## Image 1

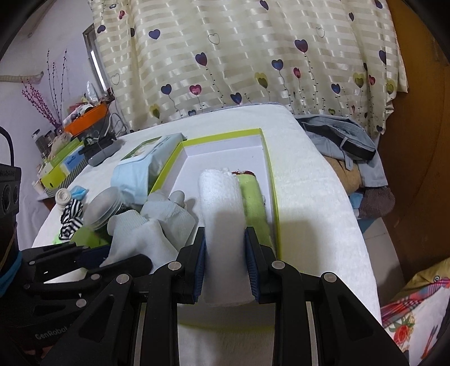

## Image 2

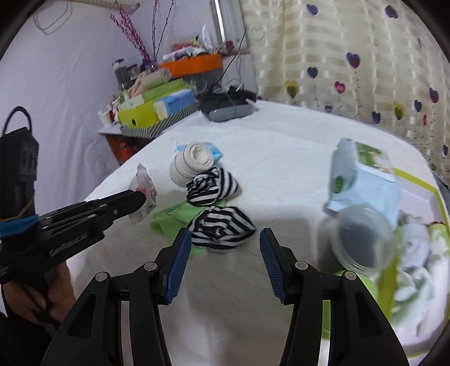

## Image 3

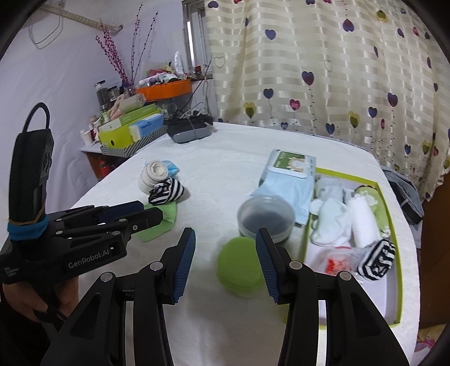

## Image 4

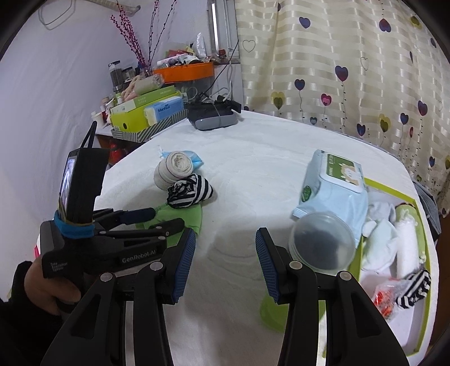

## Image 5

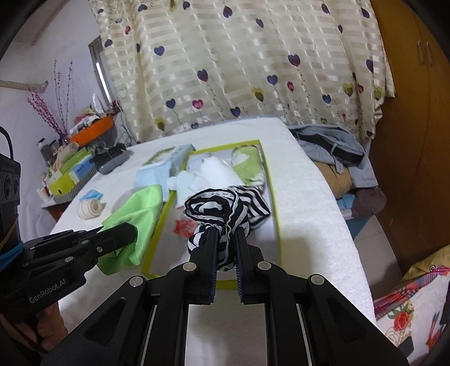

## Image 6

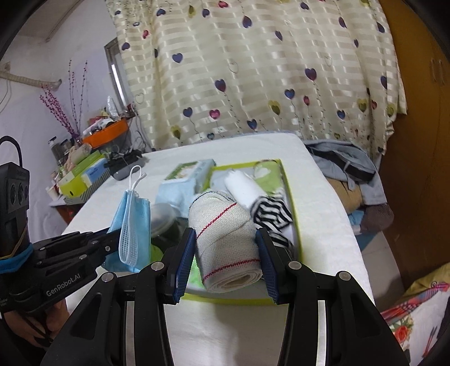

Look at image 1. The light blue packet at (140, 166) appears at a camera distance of 225 mm.
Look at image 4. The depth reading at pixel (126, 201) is 280 mm.
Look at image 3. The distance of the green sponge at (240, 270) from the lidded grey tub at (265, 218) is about 72 mm.
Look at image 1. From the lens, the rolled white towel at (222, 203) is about 118 mm away.
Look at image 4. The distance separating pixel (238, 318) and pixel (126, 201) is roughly 262 mm.
